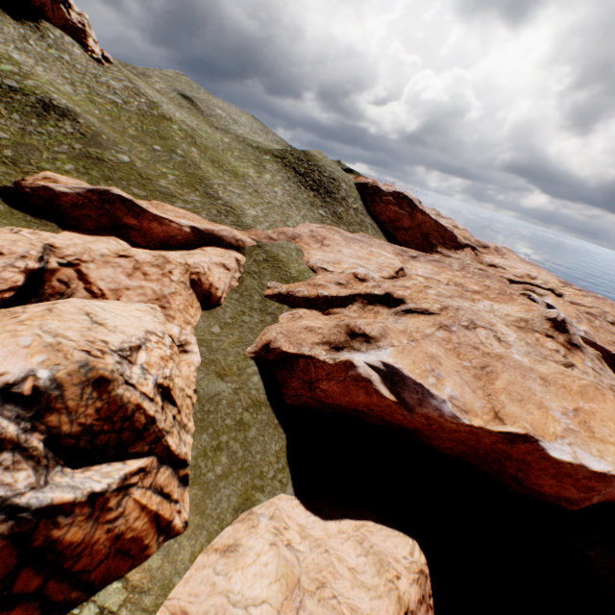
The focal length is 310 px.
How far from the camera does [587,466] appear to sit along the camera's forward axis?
17297mm

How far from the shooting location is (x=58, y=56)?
39062 millimetres

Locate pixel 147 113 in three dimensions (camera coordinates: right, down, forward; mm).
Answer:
(-21821, -26408, 41938)

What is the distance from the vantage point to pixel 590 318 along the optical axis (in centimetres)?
4728

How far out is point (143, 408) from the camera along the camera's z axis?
12.9m

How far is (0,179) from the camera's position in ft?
76.5

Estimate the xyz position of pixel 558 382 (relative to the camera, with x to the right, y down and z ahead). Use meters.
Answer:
(19.25, 5.78, 23.56)

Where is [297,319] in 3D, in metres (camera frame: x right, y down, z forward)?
(-0.85, 1.02, 25.98)

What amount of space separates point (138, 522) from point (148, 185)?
29547mm

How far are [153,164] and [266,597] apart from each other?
125ft

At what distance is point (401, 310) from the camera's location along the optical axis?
2800 centimetres

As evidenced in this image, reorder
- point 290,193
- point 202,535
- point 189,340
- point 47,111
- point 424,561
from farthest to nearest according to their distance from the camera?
point 290,193 → point 47,111 → point 189,340 → point 424,561 → point 202,535

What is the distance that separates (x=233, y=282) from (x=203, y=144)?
29029 mm

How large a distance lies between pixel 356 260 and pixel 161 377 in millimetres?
26903

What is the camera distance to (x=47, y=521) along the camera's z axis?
9.09 metres

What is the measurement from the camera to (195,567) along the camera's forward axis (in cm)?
1267

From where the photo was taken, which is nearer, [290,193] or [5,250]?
[5,250]

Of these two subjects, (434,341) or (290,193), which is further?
(290,193)

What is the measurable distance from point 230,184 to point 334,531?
37.6 metres

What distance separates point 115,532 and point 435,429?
1687 cm

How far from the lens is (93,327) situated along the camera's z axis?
13367 mm

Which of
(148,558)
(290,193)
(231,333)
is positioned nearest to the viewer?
(148,558)

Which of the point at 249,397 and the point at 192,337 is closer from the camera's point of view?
the point at 249,397
